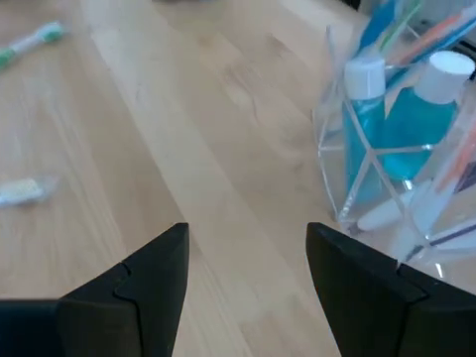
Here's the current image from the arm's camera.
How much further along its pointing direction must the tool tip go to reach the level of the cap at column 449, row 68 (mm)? 72 mm
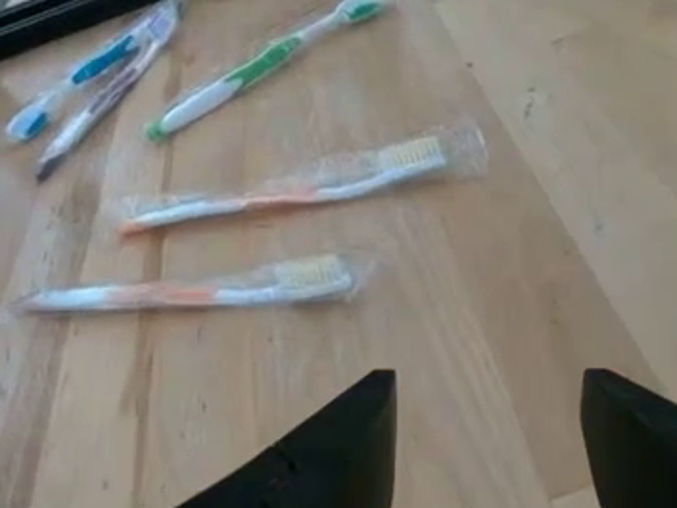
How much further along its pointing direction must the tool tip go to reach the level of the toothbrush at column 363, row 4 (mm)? 370 mm
